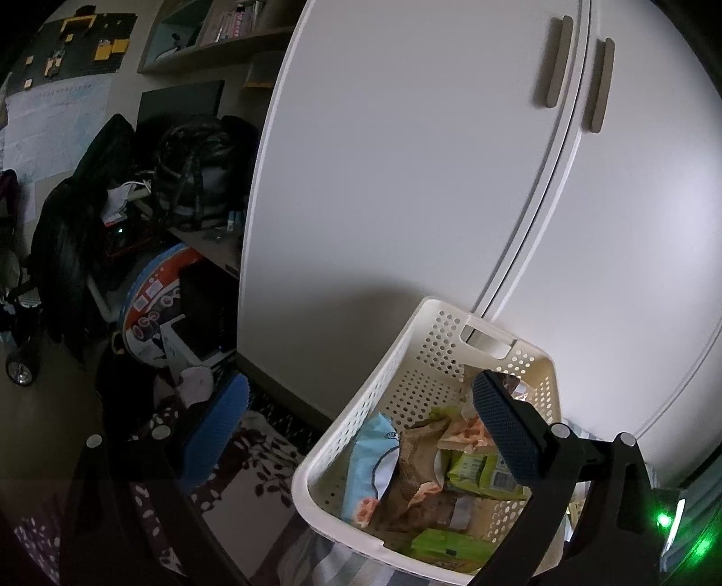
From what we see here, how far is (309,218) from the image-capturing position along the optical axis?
423mm

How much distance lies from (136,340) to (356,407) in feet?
2.79

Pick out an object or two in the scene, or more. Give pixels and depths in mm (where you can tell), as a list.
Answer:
- patterned rug [262, 464]: 502 mm
- white perforated basket [409, 361]
- light blue packet [375, 455]: 182 mm

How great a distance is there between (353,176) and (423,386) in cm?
30.0

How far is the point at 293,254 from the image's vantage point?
46.3cm

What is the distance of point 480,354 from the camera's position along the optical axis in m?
0.33

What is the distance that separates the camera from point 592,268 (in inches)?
10.22

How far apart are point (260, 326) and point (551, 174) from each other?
594mm

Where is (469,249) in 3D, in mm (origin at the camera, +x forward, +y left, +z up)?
(331, -141, 57)

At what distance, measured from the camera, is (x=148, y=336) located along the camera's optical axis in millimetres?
688

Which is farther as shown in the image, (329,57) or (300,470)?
(329,57)

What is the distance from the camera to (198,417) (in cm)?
6.9

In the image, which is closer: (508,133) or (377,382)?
(377,382)

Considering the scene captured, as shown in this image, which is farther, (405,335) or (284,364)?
(284,364)

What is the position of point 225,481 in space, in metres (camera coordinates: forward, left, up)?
(0.444, 0.285, -0.400)

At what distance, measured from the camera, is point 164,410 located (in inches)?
20.49

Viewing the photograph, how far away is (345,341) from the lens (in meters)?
0.48

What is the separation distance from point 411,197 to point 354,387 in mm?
356
